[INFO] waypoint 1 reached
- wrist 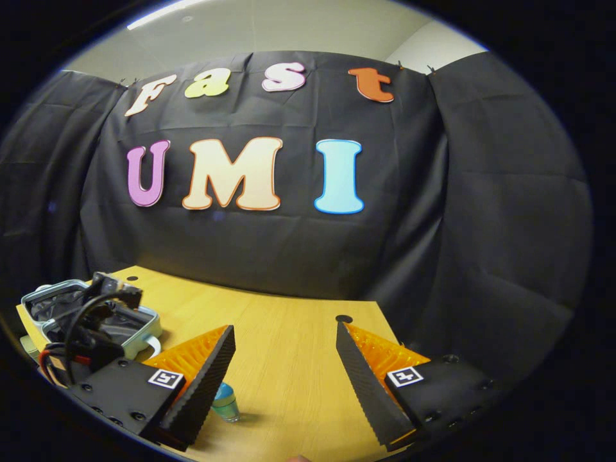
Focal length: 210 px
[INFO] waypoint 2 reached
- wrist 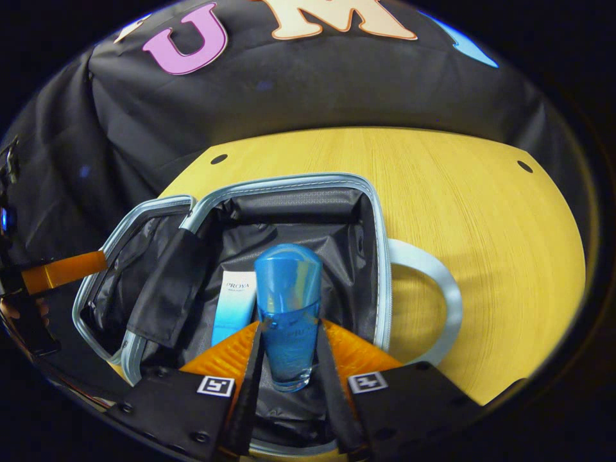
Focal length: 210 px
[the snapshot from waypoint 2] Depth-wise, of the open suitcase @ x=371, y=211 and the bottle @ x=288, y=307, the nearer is the bottle.
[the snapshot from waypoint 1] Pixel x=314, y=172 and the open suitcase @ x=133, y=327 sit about 31.0in from each other.
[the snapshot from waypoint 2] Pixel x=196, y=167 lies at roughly 20.8in from the camera.
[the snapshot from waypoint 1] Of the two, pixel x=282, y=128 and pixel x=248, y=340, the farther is pixel x=282, y=128.
